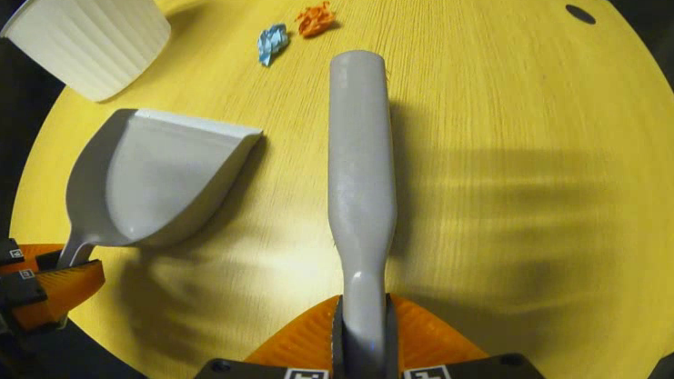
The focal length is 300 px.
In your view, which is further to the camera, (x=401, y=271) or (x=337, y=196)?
(x=401, y=271)

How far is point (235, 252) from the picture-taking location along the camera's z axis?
0.231 m

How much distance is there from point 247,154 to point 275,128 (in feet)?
0.125

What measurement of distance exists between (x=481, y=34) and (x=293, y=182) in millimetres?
294

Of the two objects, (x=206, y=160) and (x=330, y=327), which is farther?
(x=206, y=160)

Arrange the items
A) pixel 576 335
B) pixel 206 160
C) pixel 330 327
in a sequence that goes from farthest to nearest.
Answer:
pixel 206 160 → pixel 576 335 → pixel 330 327

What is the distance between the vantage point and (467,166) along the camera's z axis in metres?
0.221

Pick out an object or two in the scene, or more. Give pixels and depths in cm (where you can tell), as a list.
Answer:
- blue scrap (272, 43): 29.2 cm
- broom (360, 178): 12.2 cm
- garbage bin (93, 27)

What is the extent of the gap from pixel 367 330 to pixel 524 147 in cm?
21.7

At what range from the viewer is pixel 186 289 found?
0.226 meters

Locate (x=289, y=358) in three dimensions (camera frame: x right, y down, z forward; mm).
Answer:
(-18, 68, 86)

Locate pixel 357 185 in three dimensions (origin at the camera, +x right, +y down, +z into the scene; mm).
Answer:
(9, -2, 121)

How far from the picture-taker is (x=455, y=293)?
18.9 cm

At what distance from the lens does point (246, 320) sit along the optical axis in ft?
0.684

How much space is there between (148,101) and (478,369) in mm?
450

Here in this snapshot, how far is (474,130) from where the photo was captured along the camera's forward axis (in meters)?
0.231

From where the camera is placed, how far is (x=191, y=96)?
1.019 ft

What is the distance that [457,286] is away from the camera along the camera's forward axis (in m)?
0.190
